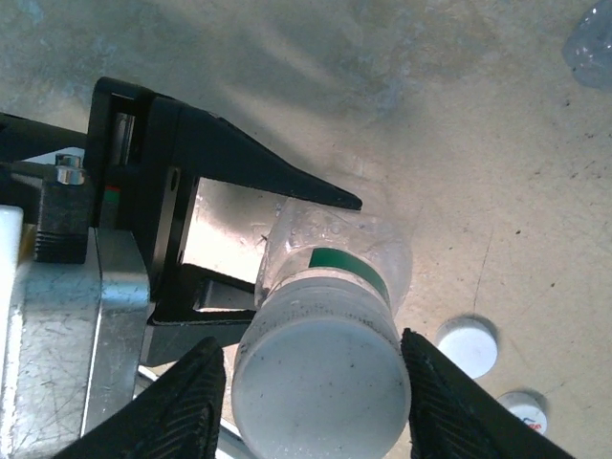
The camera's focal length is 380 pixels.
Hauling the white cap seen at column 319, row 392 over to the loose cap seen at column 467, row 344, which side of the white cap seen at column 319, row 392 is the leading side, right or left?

Right

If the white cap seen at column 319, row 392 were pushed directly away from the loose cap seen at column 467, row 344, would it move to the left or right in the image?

Left

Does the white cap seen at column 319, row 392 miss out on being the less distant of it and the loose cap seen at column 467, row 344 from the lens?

No

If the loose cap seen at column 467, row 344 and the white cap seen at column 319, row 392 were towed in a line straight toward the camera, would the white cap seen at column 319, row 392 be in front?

Yes

